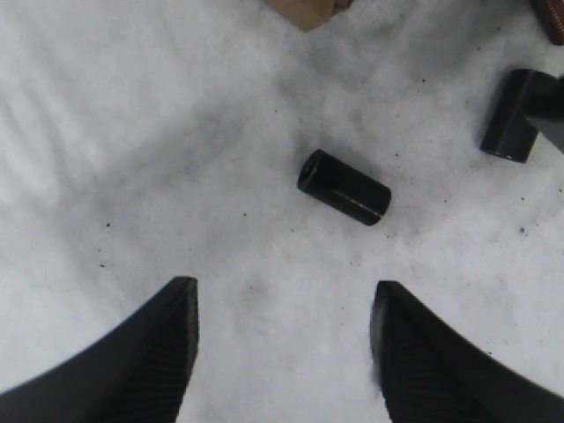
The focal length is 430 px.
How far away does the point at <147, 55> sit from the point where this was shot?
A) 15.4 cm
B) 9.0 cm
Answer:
A
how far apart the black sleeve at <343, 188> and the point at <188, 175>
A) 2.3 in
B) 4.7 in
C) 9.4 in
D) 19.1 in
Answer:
A
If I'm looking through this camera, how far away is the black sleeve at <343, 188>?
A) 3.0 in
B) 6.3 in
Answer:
B
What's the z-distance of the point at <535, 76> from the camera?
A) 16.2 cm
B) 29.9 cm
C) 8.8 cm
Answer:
A
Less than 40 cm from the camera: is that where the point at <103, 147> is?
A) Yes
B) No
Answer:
A
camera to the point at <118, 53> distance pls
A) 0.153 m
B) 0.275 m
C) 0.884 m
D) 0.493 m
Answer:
A
